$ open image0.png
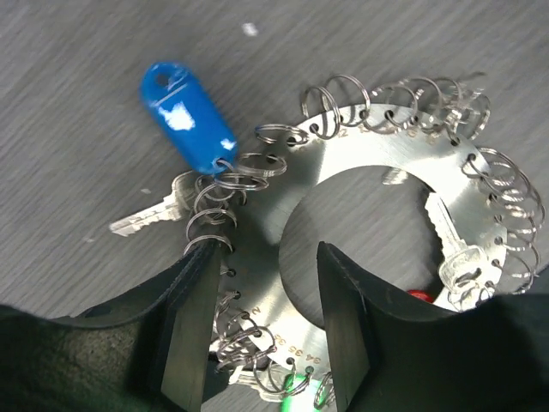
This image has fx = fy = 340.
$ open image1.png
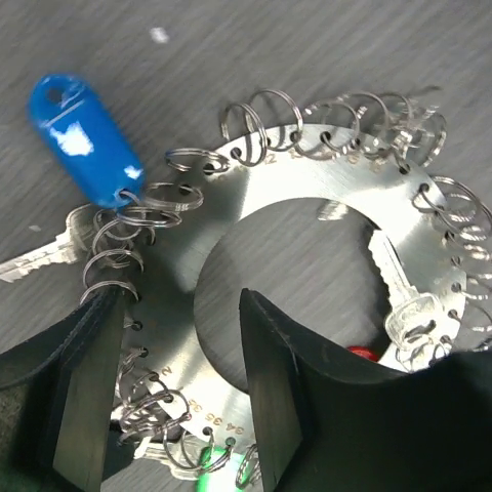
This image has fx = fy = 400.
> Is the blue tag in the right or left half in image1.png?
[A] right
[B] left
B
